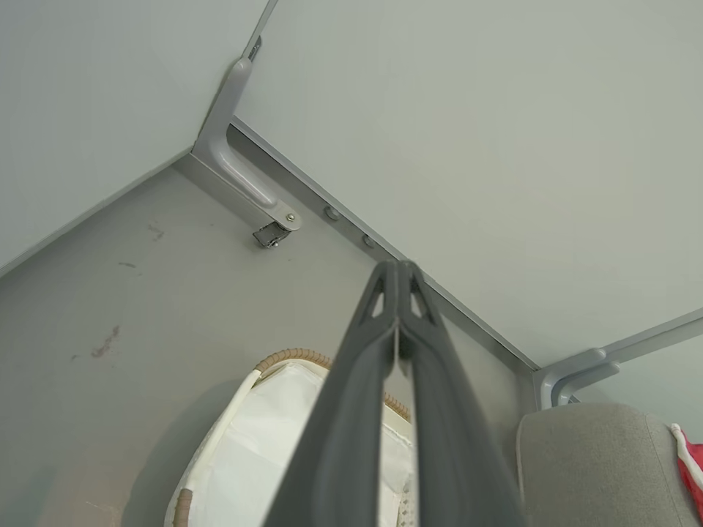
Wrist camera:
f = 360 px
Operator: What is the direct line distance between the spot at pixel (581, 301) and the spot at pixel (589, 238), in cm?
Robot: I'd say 16.8 centimetres.
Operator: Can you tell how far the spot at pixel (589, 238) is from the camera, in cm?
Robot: It's 62.6 centimetres away.
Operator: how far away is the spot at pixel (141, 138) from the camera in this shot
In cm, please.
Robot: 42.4 centimetres, roughly.
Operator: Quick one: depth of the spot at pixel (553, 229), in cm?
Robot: Somewhere near 63.6 centimetres.
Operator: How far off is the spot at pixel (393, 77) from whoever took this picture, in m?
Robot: 0.549 metres.
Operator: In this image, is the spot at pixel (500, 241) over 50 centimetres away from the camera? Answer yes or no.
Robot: yes
